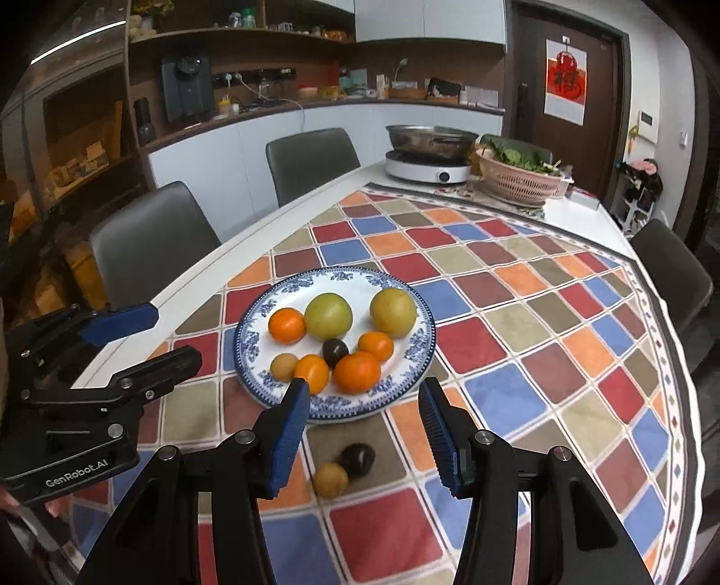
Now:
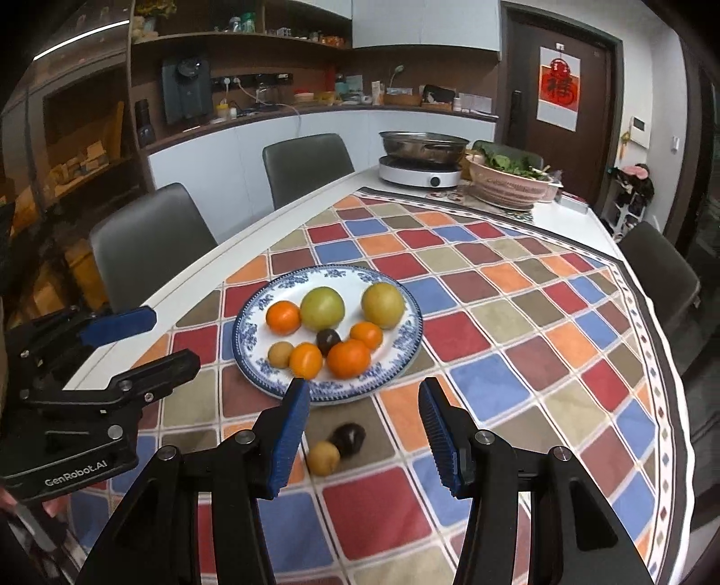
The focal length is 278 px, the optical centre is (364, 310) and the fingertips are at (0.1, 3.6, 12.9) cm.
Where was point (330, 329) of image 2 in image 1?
[337, 339]
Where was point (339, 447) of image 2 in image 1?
[347, 468]
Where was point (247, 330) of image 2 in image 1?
[249, 338]
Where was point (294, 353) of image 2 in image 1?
[299, 364]
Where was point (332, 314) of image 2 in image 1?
[339, 321]
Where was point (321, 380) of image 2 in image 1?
[327, 395]
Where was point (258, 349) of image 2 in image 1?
[260, 361]
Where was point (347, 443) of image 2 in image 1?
[356, 464]
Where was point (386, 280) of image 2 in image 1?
[396, 283]
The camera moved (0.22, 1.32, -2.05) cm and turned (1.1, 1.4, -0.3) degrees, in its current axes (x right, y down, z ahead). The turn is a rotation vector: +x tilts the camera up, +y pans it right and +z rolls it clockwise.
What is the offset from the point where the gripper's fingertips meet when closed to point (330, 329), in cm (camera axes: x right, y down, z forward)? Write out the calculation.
Match in image 1: (337, 339)
Lens distortion: small
Corrected for the turn = (337, 339) rotated by (-1.1, -1.4, 0.3) degrees = (330, 344)
Shift in y = 344 − 329 = 15 px
Pixels from centre = 344 − 310 = 34 px
Depth = (focal length × move down − pixels from centre × move ahead) / shift = (278 × 1.32 − 34 × (-2.05)) / 15 = (366.96 − (-69.7)) / 15 = 436.66 / 15 = 29.1 cm
Right of the camera = (x − centre x) × depth / focal length = (330 − 364) × 29.1 / 278 = -3.6 cm
Down from the camera = (y − centre y) × depth / focal length = (329 − 310) × 29.1 / 278 = 2.0 cm
Offset = (right, down, depth) − fingertips = (-3.6, 2.0, 29.1) − (0.1, 3.6, 12.9) = (-3.7, -1.6, 16.2) cm
Between the fingers? no
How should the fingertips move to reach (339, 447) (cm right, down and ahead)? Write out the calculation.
Match in image 1: (347, 468)
Lens distortion: too large to triangulate
Depth by eye ≈ 19.8 cm
Right of the camera ≈ -1.9 cm
Down from the camera ≈ 10.7 cm
Offset = (right, down, depth) − fingertips = (-1.9, 10.7, 19.8) − (0.1, 3.6, 12.9) = (-2.0, 7.1, 6.9) cm
Between the fingers? no
